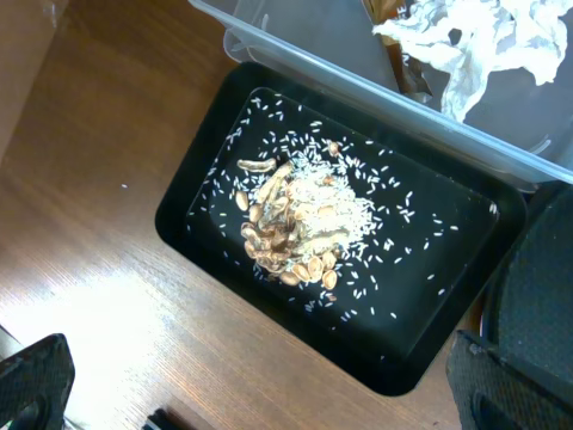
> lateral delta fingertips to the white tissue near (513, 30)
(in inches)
Right by 7 in
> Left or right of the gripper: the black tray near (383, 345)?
Right
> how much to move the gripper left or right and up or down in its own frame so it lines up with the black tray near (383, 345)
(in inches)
Right by 4 in / down by 7 in
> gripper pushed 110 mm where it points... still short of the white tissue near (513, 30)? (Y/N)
Y
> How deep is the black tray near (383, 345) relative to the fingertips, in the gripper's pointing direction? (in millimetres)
~185 mm
